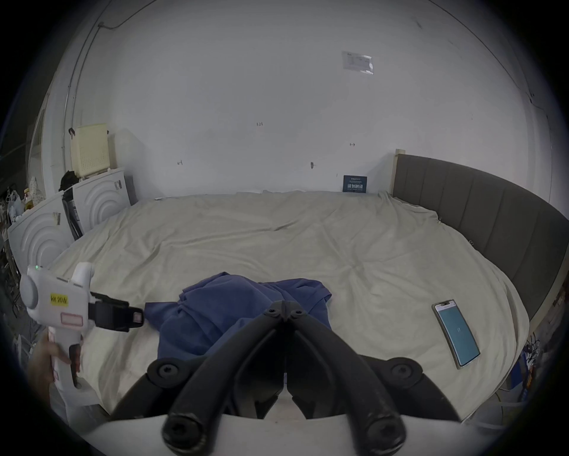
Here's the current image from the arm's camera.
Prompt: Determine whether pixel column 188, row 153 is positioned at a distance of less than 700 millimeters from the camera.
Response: no

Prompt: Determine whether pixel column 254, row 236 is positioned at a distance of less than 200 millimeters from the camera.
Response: no

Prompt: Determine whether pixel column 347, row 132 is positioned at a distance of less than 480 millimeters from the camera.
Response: no

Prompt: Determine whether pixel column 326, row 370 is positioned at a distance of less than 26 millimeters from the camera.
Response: no

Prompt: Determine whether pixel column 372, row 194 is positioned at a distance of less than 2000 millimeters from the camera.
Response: yes

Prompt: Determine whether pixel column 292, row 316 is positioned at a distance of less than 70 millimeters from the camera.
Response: no

